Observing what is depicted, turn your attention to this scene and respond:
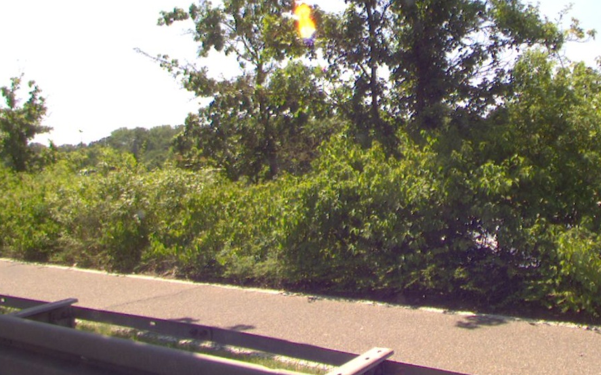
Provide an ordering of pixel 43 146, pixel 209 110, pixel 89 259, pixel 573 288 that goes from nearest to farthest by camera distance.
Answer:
pixel 573 288 < pixel 89 259 < pixel 209 110 < pixel 43 146

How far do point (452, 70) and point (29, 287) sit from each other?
5.89 m

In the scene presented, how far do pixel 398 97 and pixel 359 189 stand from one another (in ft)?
10.7

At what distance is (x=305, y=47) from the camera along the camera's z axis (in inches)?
368

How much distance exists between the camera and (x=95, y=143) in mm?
12650

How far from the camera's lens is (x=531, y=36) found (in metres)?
8.39

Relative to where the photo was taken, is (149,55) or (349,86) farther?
(149,55)

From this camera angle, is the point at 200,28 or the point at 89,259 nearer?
the point at 89,259

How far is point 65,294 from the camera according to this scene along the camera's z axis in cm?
774

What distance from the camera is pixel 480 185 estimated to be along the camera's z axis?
6.15 metres

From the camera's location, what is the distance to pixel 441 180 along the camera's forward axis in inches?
265

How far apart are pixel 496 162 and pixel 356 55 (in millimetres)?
2653

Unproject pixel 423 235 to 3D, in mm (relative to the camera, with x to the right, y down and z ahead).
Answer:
(1242, 461, 6634)

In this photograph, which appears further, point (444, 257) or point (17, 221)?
point (17, 221)

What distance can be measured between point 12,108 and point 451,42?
51.0ft

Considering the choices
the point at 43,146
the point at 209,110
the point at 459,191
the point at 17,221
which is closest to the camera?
the point at 459,191

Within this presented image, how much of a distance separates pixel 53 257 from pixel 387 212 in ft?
18.2

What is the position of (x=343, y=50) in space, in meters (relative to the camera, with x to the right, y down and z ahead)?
(0.64, -1.93, 9.62)

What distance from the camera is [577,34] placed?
27.9 ft

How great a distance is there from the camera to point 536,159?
7.28m

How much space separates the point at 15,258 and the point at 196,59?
6.85 metres

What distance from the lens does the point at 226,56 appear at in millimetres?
16958

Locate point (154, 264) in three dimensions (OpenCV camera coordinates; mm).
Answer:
(-1911, 975, 8975)
